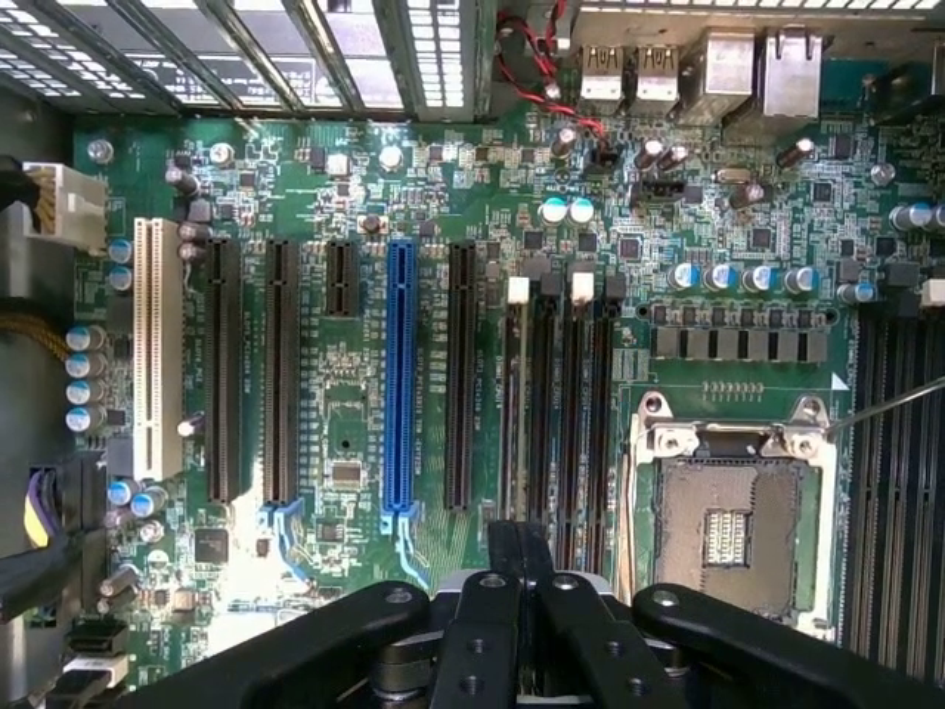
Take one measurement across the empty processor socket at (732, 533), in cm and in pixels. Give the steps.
True span ~ 4.9 cm
Edge pixels: (657, 528), (794, 538)
Span in the image = sqrt((794 - 657)**2 + (538 - 528)**2) = 137 px
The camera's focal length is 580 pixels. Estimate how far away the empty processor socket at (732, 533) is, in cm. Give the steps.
Depth = focal length * true span / span in the image = 580 * 4.9 / 137 = 20.7 cm
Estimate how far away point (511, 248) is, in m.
0.20
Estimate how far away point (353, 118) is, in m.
0.20
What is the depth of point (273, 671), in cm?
7.9
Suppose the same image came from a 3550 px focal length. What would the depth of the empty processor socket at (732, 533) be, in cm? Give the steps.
Depth = focal length * true span / span in the image = 3550 * 4.9 / 137 = 127.0 cm
